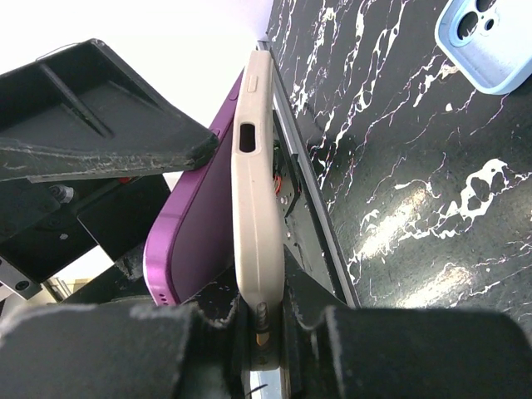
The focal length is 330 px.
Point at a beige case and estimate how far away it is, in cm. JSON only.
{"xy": [259, 258], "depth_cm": 7.9}
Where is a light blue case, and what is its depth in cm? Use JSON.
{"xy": [492, 51], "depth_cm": 19.1}
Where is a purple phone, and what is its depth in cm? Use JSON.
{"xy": [189, 243], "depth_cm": 9.4}
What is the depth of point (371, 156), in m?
0.316
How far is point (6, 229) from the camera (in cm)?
14.4
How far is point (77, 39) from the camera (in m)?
0.631
